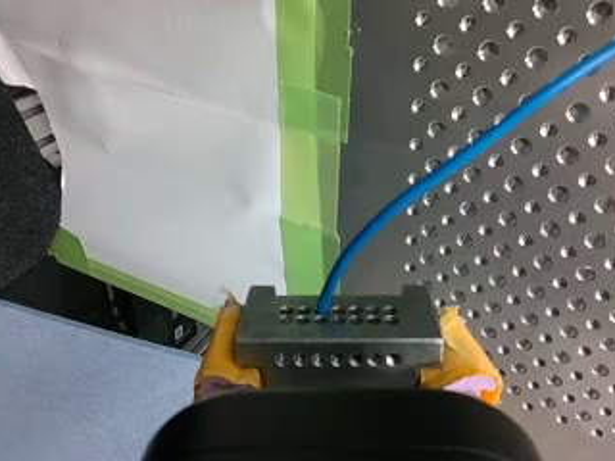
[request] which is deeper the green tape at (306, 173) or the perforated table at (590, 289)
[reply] the green tape
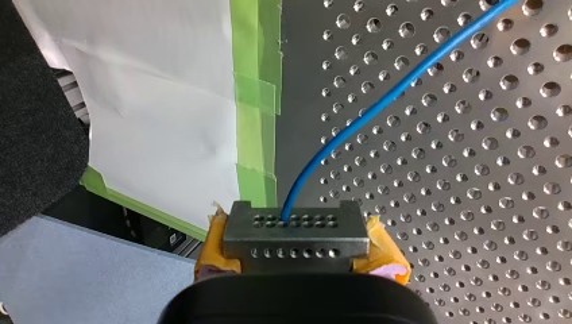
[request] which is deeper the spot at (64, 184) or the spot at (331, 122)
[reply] the spot at (64, 184)
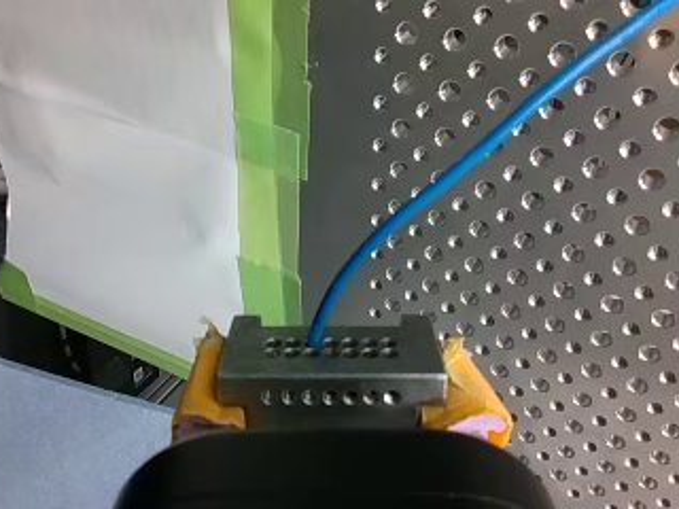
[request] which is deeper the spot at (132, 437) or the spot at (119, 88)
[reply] the spot at (132, 437)
